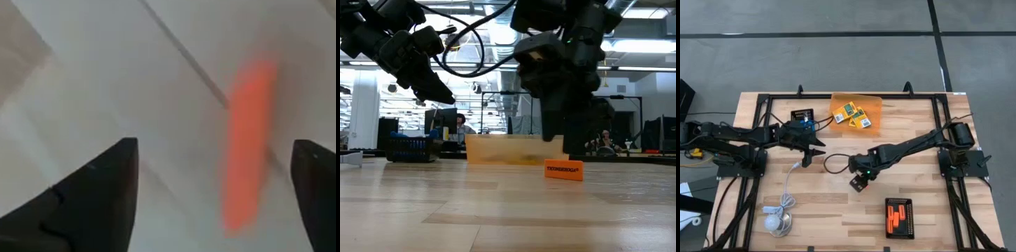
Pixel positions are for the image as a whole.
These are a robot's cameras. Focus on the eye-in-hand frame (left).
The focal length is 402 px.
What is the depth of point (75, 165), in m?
0.173
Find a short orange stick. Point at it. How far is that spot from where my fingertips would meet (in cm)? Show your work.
Where the fingertips would meet: at (216, 154), depth ≈ 10.9 cm
Short orange stick: at (249, 160), depth ≈ 14.6 cm
Forward = object depth - fingertip depth = 14.6 - 10.9 = 3.7 cm
Right of the fingertips ≈ 1.5 cm
Down from the fingertips ≈ 0.8 cm
Straight-line distance = sqrt(forward^2 + right^2 + down^2) = sqrt(3.7^2 + 1.5^2 + 0.8^2) = 4.1 cm
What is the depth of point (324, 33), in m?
0.127
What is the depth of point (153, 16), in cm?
14.4
